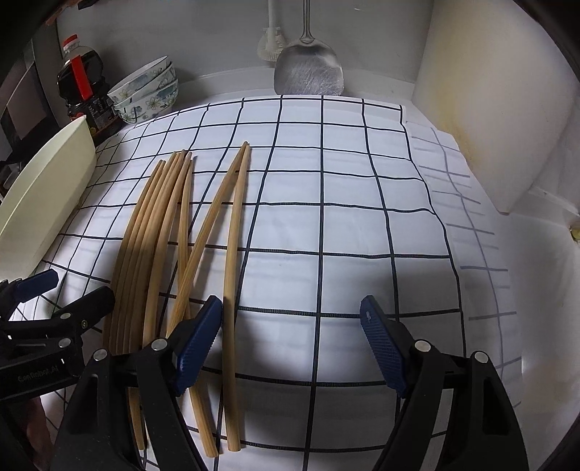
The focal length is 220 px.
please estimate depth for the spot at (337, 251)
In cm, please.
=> 13.6
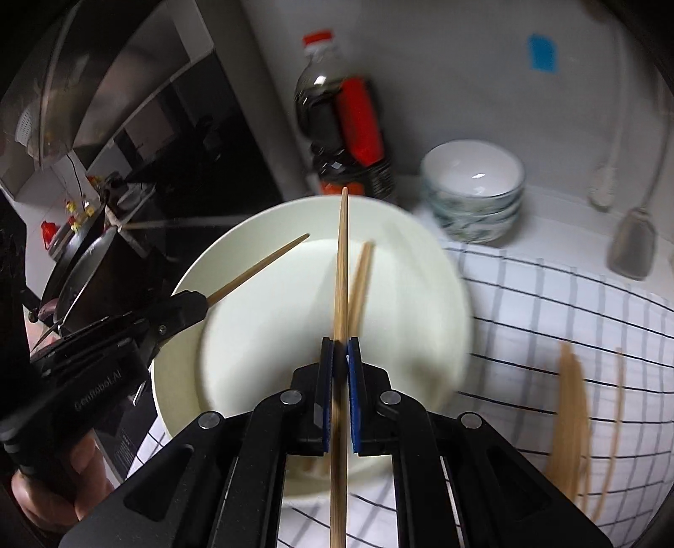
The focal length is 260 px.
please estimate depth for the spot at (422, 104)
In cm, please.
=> 24.8
